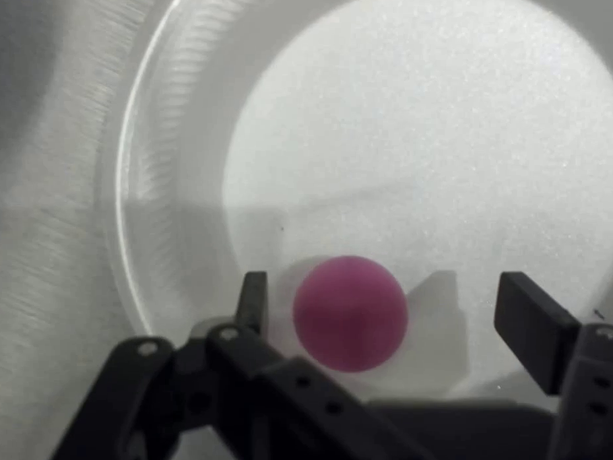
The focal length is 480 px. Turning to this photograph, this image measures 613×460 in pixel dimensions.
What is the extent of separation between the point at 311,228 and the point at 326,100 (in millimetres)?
48

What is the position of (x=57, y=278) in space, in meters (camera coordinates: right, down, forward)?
(-0.100, 0.019, 0.190)

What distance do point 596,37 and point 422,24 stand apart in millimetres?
64

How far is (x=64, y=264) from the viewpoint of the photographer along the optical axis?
190 millimetres

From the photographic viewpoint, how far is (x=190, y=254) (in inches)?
6.87

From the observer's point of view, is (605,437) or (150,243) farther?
(150,243)

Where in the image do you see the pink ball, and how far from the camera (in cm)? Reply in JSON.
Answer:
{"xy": [350, 314], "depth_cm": 16.2}

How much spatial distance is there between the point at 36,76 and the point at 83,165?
0.118 feet

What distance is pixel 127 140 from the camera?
16.9 centimetres

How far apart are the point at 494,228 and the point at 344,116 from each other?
0.243ft

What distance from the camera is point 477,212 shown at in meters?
0.192

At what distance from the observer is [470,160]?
7.40 inches

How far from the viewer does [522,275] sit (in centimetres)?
15.5

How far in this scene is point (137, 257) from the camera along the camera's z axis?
0.542 ft

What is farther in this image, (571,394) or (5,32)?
(5,32)

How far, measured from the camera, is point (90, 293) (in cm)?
19.2

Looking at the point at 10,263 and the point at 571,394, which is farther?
the point at 10,263

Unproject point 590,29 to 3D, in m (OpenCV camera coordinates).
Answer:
(0.103, -0.073, 0.180)
